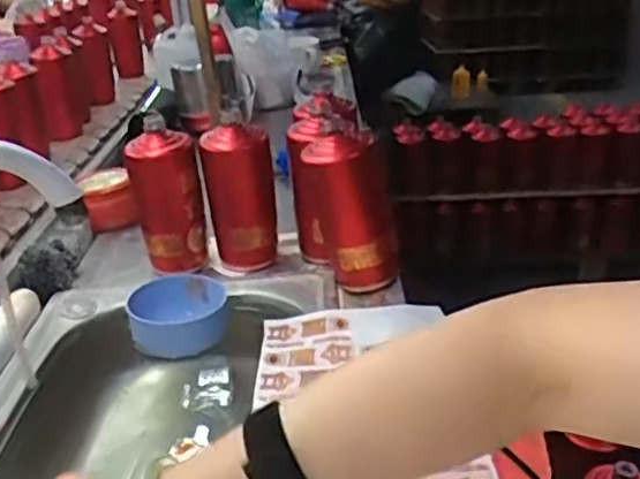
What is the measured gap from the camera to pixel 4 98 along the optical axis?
114.5cm

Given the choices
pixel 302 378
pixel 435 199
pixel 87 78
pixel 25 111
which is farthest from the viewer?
pixel 435 199

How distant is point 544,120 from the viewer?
216.8 cm

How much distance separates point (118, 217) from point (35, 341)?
251 millimetres

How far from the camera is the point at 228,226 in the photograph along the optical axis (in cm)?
86.5

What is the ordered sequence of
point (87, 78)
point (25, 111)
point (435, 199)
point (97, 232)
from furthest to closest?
point (435, 199) → point (87, 78) → point (25, 111) → point (97, 232)

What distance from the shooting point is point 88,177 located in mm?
1095

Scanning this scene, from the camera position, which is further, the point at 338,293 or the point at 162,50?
the point at 162,50

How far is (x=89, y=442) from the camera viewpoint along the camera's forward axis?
0.800 meters

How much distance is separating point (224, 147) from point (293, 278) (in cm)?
17.9

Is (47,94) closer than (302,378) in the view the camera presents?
No

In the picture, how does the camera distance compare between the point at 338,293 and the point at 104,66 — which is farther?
the point at 104,66

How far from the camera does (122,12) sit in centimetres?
197.4

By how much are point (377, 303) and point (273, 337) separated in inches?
5.14

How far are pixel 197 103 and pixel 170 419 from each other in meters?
0.828

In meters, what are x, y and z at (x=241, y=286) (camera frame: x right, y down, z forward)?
(-0.095, 0.057, 0.853)

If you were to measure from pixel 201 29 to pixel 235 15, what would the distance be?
2.879 feet

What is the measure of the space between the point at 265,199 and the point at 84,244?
285 mm

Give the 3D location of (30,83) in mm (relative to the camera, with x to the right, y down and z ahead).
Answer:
(-527, -285, 1273)

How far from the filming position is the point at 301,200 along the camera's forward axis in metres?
0.866

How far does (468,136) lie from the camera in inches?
84.80

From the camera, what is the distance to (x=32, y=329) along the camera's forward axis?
31.71 inches

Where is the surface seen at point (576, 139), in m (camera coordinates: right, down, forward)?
(0.720, -0.281, 2.013)
